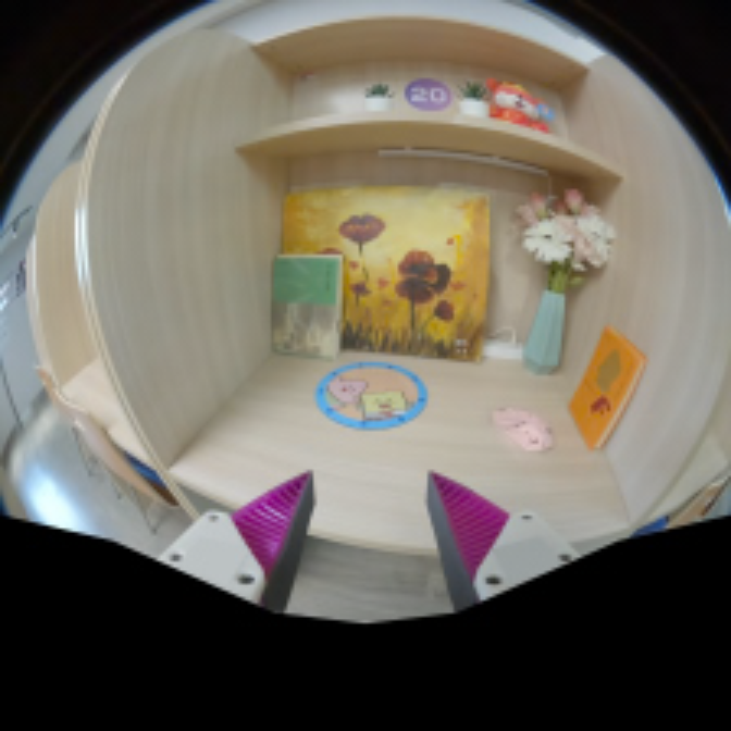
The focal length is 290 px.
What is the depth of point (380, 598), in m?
0.739
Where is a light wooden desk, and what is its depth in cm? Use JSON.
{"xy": [262, 442], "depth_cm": 43.7}
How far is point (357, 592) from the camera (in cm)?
76.5
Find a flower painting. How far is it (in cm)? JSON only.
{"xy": [393, 269], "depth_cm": 61.8}
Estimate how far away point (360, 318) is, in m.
0.672
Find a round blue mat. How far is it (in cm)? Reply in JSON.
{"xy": [337, 376], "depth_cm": 60.5}
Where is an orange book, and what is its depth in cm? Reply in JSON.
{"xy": [608, 386], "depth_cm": 34.9}
